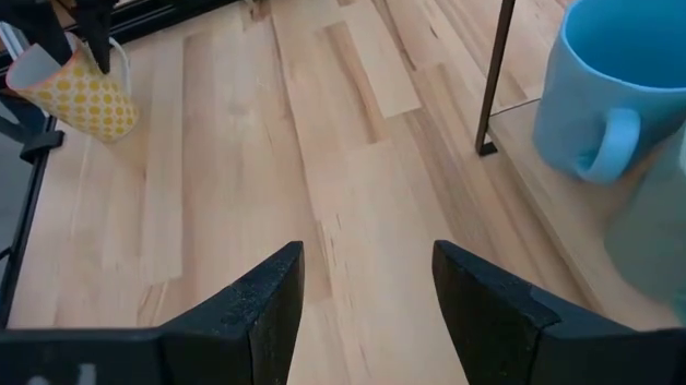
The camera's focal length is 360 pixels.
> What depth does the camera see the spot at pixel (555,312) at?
63 mm
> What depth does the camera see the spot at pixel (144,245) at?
358 mm
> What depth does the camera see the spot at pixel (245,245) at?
333 mm
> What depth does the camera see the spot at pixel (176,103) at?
452 mm
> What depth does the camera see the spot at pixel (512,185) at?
307 mm
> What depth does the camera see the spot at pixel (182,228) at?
358 mm
